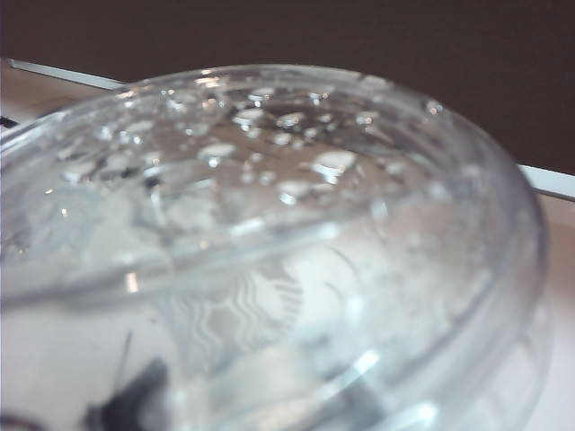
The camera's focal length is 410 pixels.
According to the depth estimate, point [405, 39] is 26.5 centimeters from the camera.
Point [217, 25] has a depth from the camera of 36.0 centimeters.
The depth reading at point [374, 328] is 19.0 centimeters.
